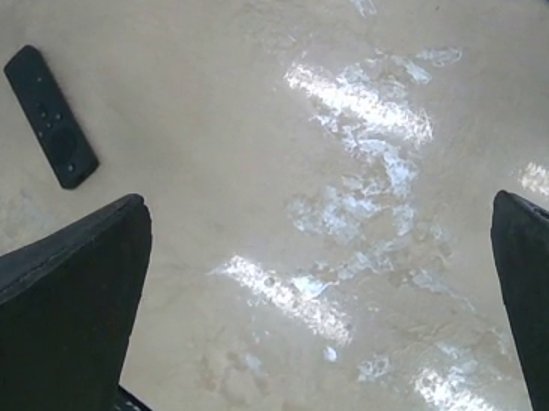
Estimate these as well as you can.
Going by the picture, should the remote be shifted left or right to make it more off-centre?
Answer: Left
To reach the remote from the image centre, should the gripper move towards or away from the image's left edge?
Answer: Towards
